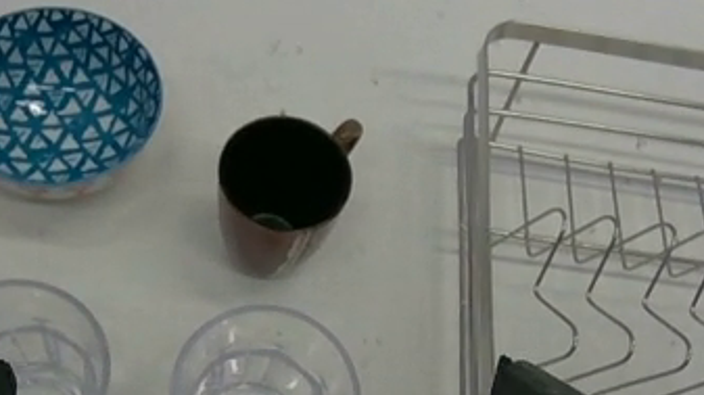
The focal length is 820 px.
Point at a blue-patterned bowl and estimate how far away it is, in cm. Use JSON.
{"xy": [49, 93], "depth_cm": 48.4}
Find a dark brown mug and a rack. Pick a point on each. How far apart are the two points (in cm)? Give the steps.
Dark brown mug: at (285, 168), depth ≈ 44.0 cm
Rack: at (692, 228), depth ≈ 52.9 cm
Gap across the image ≈ 26.6 cm
Depth gap = 52.9 - 44.0 = 8.9 cm
Distance = √(gap across the image² + depth gap²) = √(26.6² + 8.9²) = 28.0 cm
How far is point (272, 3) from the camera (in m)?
0.56
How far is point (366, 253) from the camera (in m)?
0.49
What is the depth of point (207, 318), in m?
0.46
